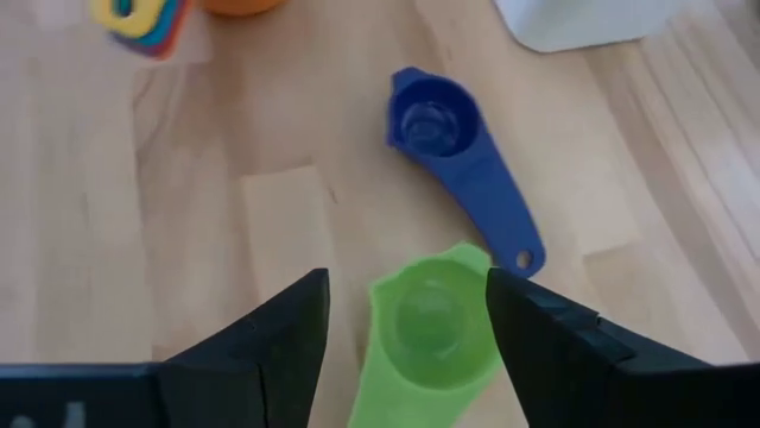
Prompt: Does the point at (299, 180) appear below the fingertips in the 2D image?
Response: No

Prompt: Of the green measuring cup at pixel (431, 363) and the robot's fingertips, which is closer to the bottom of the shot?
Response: The green measuring cup at pixel (431, 363)

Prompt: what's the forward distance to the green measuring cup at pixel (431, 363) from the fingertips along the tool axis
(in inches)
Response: 2.1 inches

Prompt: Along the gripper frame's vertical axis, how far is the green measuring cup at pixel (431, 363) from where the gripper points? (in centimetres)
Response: Down: 7.6 centimetres

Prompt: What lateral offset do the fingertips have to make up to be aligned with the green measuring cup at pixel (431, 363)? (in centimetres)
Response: Right: 1.5 centimetres

